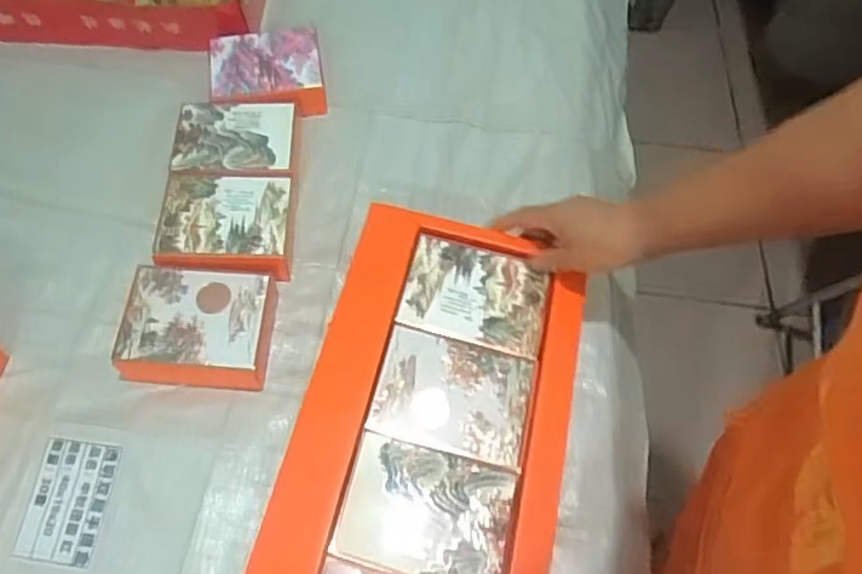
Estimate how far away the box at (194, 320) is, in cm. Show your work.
Edge pixels: (121, 320), (272, 333)
Physical span ≈ 14.1 cm
Apparent span = √((272 - 121)² + (333 - 320)²) = 152 px
Focal length ≈ 680 px
Depth = focal length × physical span / apparent span = 680 × 14.1 / 152 = 63.1 cm
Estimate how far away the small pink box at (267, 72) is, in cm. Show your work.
Edge pixels: (209, 72), (323, 72)
Physical span ≈ 13.1 cm
Apparent span = 323 - 209 = 114 px
Depth = focal length × physical span / apparent span = 680 × 13.1 / 114 = 78.1 cm
